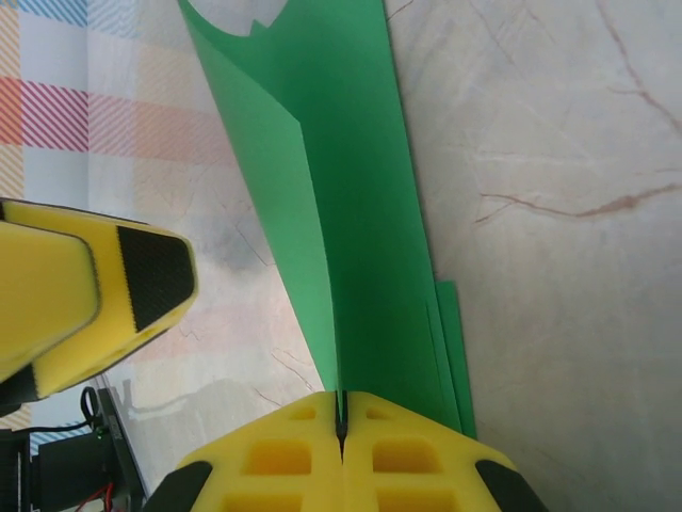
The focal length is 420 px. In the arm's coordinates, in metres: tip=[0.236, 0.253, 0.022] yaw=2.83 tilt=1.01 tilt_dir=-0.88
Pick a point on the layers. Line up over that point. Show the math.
Layers: at (352, 213)
Going straight down, the gripper lands at: (388, 403)
Gap right in the image ≈ -0.006 m
Gap up in the image ≈ 0.047 m
Image right, in the arm's axes = (cos(yaw), sin(yaw)) = (cos(2.83), sin(2.83)) = (-0.952, 0.307)
Image up, in the arm's axes = (-sin(yaw), cos(yaw)) = (-0.307, -0.952)
Move = gap right × image right + gap up × image up = -0.006 × (-0.952, 0.307) + 0.047 × (-0.307, -0.952) = (-0.009, -0.047) m
Target = tip + move = (0.236, 0.253) + (-0.009, -0.047) = (0.227, 0.206) m
Length of the move = √((-0.009)² + (-0.047)²) = 0.048 m
Lined up before the move (within 0.02 m)? 0.048 ≥ 0.02, so no
